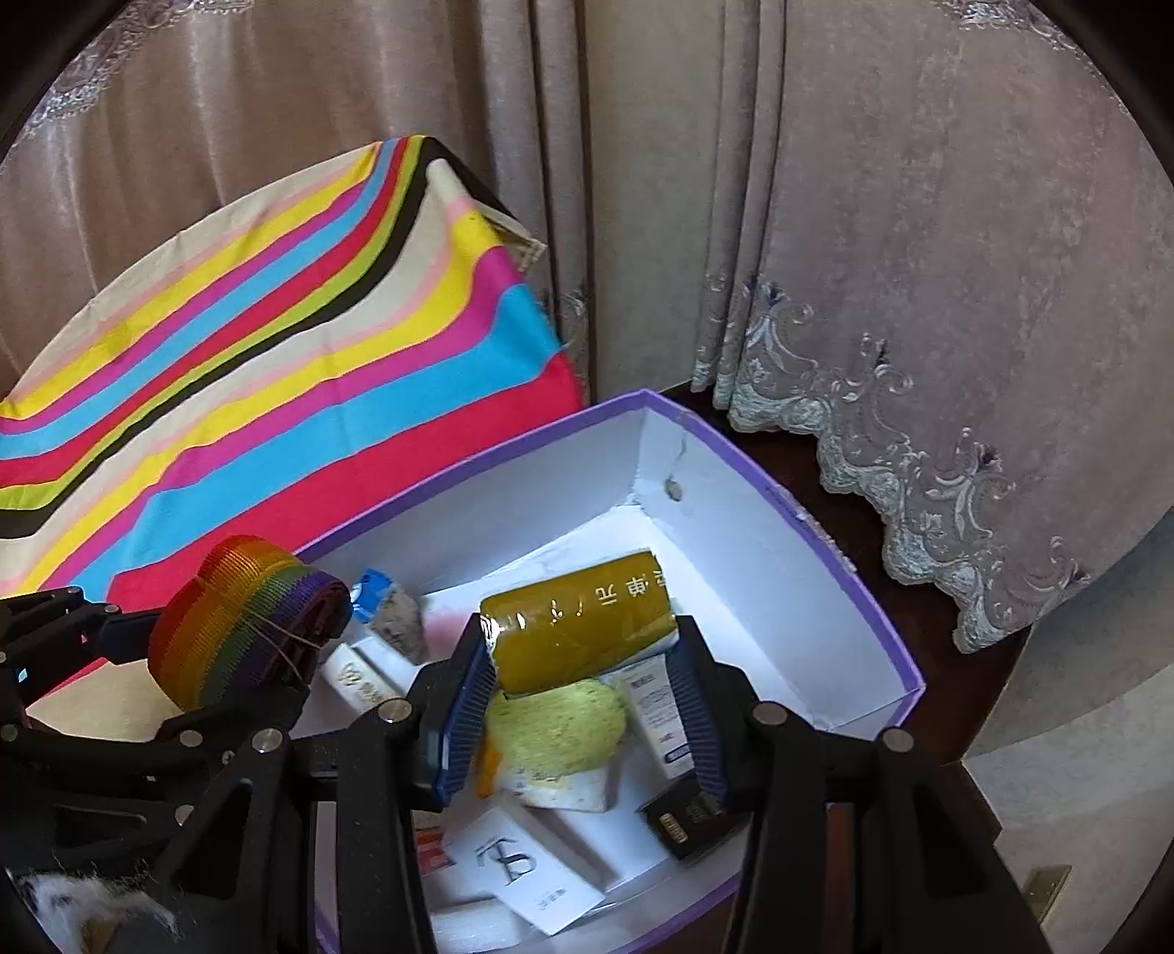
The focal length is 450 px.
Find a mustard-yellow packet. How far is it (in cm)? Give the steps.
Position in the image: (579, 621)
Edge pixels: (492, 651), (668, 598)
Size in the image = sqrt((668 - 492)**2 + (651 - 598)**2) = 184 px
Actual size ~ 4.3 cm
Distance from the camera = focal length * actual size / size in the image = 450 * 4.3 / 184 = 10.5 cm
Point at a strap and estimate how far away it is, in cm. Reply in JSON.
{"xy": [243, 616], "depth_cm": 11.4}
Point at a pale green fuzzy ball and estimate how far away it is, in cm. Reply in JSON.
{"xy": [557, 722], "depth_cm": 22.5}
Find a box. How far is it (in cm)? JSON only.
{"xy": [807, 529], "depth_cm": 21.6}
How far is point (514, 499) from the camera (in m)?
0.290
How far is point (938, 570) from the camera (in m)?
0.676
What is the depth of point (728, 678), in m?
0.087
